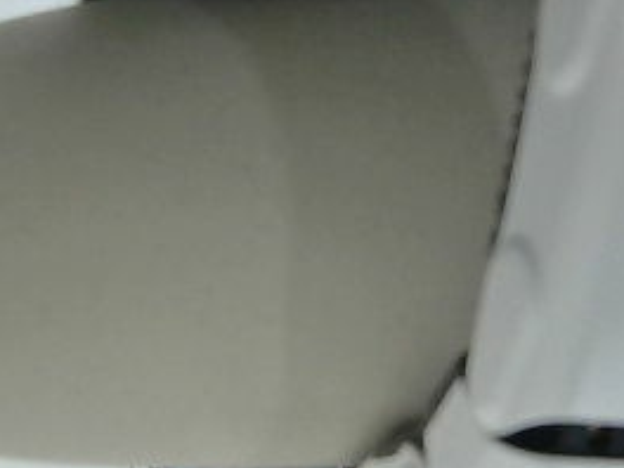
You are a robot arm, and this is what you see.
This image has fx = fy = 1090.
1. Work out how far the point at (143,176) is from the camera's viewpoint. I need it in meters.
0.114 m.
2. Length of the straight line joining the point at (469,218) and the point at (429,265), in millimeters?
6 mm.
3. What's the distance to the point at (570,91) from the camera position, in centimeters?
8.1 cm.
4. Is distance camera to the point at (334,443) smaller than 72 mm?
No.
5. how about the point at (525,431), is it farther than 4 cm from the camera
Yes.
